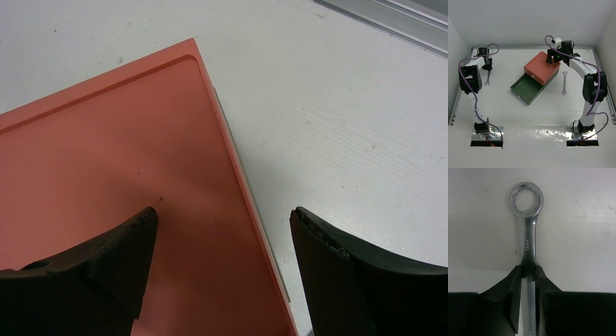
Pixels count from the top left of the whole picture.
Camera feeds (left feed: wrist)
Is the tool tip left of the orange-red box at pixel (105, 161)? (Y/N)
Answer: N
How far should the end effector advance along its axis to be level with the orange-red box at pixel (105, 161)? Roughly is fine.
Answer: 0.03 metres
